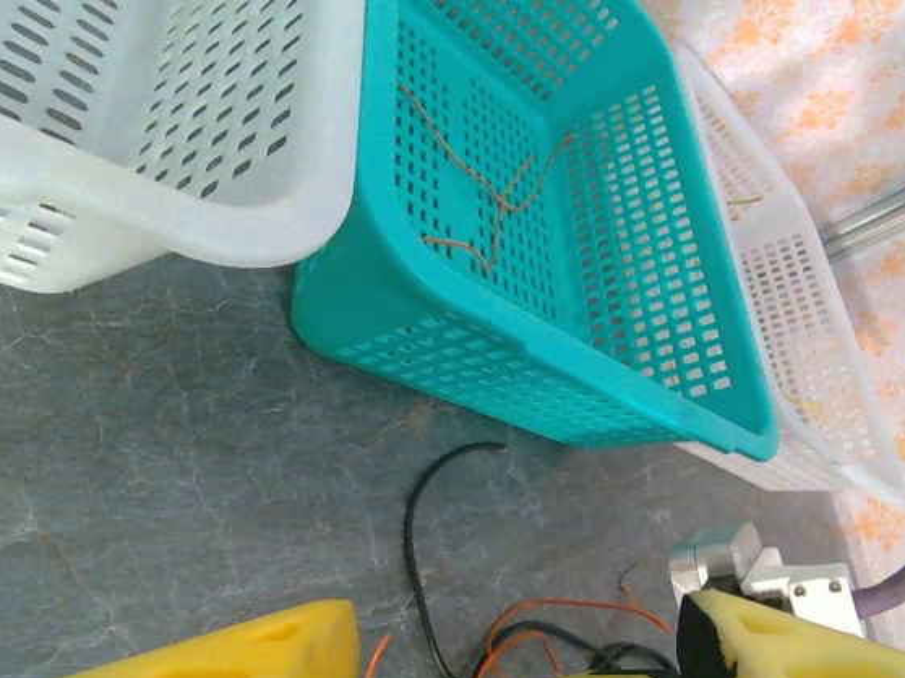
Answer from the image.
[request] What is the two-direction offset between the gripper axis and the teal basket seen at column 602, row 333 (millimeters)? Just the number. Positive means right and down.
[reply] (53, 72)
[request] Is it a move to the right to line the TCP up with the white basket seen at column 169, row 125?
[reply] No
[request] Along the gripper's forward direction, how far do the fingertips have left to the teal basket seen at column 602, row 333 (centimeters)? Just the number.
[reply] 31.4
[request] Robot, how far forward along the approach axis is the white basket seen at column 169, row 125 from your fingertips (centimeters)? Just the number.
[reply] 15.5
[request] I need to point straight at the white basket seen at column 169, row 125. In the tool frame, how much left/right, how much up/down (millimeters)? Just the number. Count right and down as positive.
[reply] (-116, -60)
